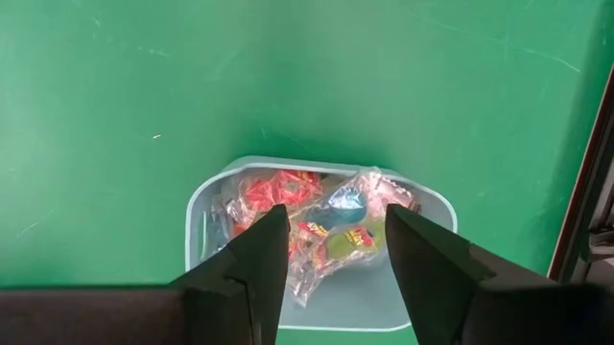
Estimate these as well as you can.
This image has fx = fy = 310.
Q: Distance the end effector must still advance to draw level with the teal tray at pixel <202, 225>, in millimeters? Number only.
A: 71
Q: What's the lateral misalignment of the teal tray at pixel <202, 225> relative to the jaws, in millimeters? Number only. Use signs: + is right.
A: -74
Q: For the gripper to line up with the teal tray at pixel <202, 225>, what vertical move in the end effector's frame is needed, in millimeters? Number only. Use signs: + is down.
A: +42
